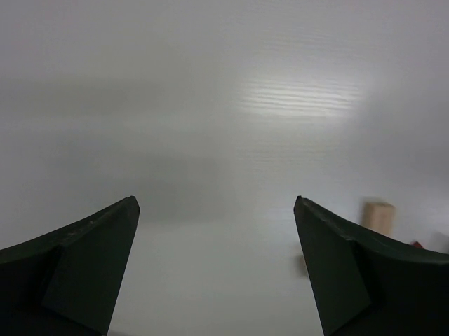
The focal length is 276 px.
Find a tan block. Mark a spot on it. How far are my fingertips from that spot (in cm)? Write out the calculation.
Where the fingertips would meet: at (214, 202), depth ≈ 14.9 cm
Tan block: at (379, 216), depth ≈ 29.5 cm
Forward = object depth − fingertip depth = 29.5 − 14.9 = 14.6 cm
Right of the fingertips ≈ 17.1 cm
Down from the fingertips ≈ 3.4 cm
Distance = √(forward² + right² + down²) = √(14.6² + 17.1² + 3.4²) = 22.7 cm
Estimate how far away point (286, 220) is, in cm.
29.4
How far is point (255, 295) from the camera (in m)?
0.313
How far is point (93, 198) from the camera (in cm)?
27.4
